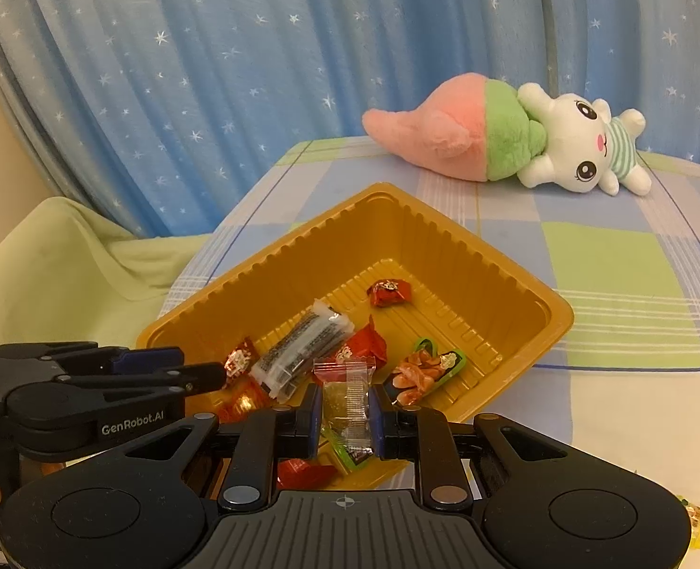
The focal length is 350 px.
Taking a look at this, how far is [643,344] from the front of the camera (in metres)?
0.214

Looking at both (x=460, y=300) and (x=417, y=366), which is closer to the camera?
(x=417, y=366)

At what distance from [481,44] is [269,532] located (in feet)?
2.215

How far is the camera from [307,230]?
0.301 meters

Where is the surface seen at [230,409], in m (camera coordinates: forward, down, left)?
(0.258, 0.098, 0.095)

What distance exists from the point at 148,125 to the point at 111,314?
24.50 inches

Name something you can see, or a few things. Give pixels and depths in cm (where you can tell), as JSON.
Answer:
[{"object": "clear sesame bar packet", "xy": [303, 348]}, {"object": "golden plastic tray", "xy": [301, 232], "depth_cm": 30.1}, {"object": "yellow snack packet", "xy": [698, 518]}, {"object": "small red sweet", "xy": [389, 291], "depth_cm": 29.4}, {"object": "pale green cloth", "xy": [62, 270], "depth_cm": 84.1}, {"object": "clear-wrapped candy", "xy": [347, 402]}]

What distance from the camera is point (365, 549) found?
42 mm

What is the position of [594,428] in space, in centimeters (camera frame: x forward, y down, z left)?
(18.9, 9.7, -17.2)

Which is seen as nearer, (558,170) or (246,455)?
(246,455)

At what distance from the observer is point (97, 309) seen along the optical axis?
0.960 meters

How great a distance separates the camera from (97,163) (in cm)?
85.6

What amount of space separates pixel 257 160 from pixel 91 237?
2.119ft

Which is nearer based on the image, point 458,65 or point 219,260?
point 219,260

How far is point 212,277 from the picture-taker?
398 millimetres

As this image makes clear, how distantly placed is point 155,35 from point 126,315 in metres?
0.821

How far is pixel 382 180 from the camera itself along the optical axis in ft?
1.522

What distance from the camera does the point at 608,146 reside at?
31.0 centimetres
